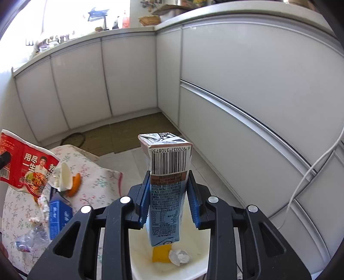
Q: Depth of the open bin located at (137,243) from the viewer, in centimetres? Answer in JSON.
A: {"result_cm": 33}
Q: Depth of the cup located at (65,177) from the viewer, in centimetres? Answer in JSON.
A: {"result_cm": 29}
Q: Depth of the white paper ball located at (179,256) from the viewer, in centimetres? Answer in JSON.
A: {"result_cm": 33}
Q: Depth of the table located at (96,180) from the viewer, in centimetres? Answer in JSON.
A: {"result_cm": 35}
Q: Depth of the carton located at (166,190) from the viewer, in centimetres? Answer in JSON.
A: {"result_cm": 10}
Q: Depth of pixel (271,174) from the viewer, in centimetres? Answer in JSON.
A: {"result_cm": 31}
